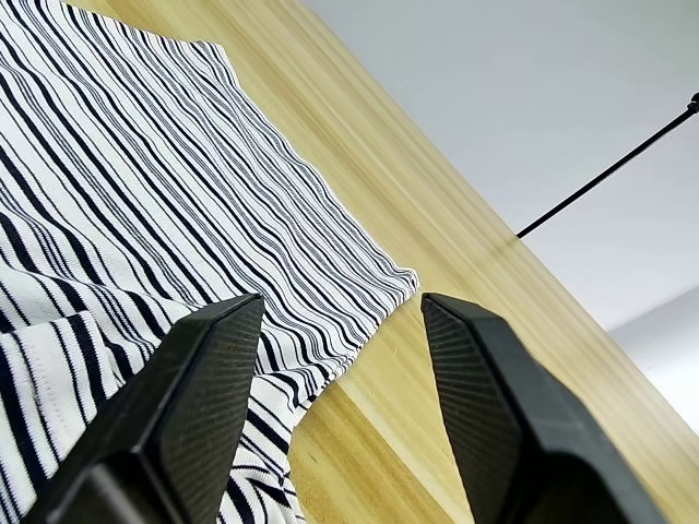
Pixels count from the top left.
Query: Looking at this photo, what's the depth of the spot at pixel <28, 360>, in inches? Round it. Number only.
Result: 4
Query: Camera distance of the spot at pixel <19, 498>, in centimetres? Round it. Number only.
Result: 8
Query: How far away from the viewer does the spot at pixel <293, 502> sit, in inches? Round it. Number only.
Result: 5
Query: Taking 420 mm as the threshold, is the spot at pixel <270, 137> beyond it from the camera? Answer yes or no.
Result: No.
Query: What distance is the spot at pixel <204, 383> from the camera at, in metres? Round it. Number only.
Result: 0.07
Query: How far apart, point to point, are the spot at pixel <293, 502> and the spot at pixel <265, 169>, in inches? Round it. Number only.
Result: 9
